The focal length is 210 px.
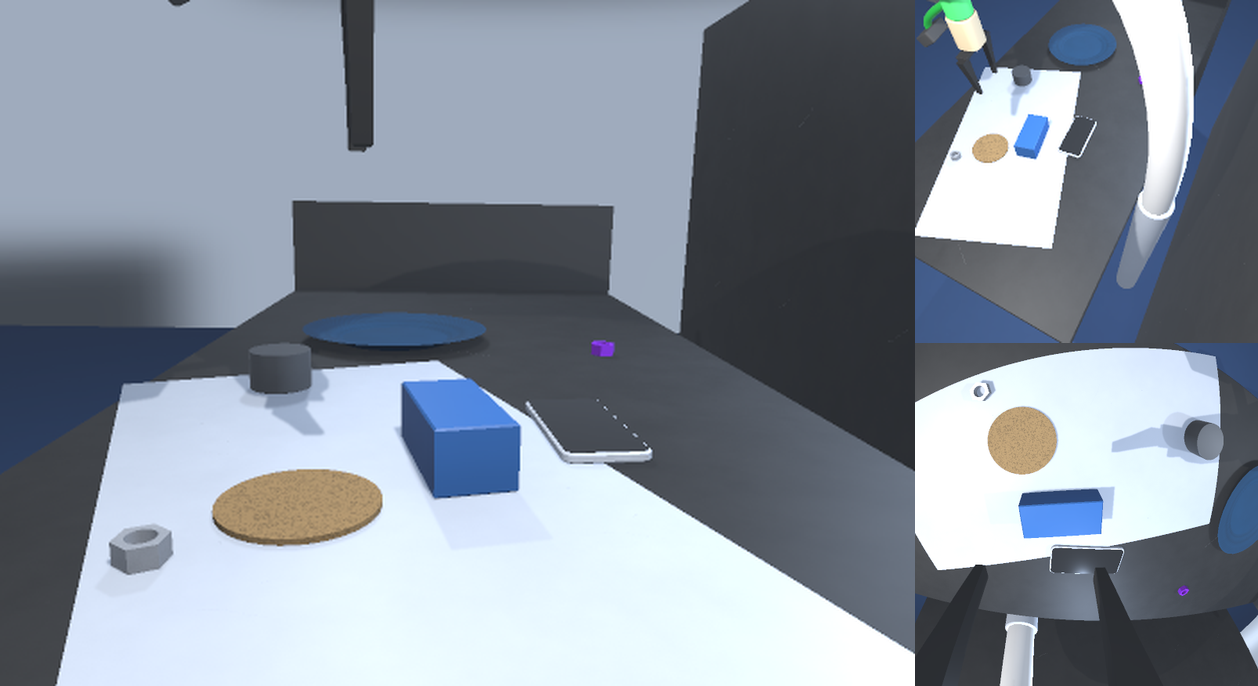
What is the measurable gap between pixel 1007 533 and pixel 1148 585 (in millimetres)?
353

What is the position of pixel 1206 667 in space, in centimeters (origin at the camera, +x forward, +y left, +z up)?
(58.9, -50.8, -60.1)

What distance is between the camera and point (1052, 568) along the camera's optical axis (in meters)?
0.40

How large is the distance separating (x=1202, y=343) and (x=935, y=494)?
1.42 metres

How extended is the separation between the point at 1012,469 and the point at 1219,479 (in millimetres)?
385

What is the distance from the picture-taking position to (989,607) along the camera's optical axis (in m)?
0.46

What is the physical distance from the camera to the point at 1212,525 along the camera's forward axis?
1.366 ft

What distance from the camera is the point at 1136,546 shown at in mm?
408

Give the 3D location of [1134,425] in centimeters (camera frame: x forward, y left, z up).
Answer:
(29.1, -7.6, 13.3)

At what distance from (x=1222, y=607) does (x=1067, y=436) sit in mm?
826

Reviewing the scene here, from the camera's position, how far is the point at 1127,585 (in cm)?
46.9

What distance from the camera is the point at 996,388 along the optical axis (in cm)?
23.3

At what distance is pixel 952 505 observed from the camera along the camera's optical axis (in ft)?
1.01

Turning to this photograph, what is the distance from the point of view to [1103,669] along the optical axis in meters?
0.55

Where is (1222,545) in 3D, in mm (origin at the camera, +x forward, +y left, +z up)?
(435, -335, -73)

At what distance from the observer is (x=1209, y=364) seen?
0.25 meters
